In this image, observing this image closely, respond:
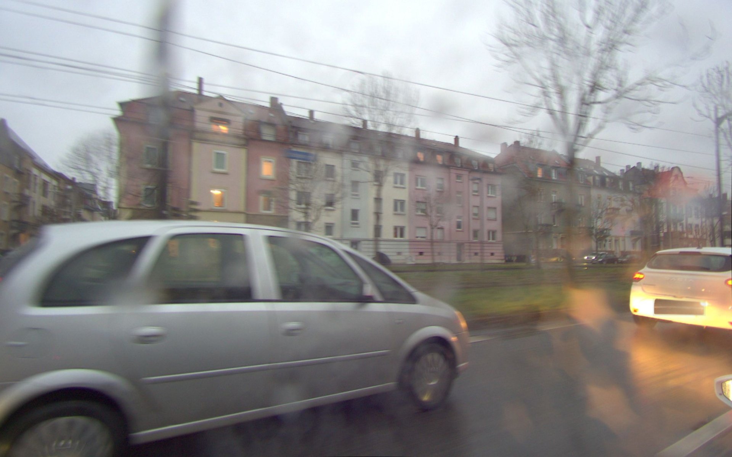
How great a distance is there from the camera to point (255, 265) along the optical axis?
9.27 ft

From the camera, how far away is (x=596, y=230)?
62.8 m

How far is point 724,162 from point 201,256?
2053 centimetres

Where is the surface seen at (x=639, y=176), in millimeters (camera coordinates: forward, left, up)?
(33094, -23828, 4677)

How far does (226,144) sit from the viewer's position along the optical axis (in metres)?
35.6

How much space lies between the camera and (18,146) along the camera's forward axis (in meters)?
53.1

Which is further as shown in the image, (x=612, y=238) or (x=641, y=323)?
(x=612, y=238)

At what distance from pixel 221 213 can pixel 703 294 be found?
1381 inches

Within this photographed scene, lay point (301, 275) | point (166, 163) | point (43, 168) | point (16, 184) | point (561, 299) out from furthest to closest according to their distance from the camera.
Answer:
1. point (43, 168)
2. point (16, 184)
3. point (561, 299)
4. point (166, 163)
5. point (301, 275)

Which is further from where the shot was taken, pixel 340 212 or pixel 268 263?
pixel 340 212

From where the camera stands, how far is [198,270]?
2.56m

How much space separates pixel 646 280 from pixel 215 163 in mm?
35394

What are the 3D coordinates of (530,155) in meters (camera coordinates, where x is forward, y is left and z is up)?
(26.04, -11.18, 5.09)

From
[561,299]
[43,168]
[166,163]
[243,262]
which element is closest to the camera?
[243,262]

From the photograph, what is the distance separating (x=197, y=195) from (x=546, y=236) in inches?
1916

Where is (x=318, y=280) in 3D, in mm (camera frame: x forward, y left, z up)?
(3001, 405, -379)

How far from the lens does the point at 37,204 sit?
60461mm

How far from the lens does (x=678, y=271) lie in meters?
5.88

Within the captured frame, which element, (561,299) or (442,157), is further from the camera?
(442,157)

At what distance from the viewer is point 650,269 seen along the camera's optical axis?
6196 mm

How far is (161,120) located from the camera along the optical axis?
544 cm

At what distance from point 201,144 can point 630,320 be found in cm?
3572

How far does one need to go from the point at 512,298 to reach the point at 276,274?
294 inches
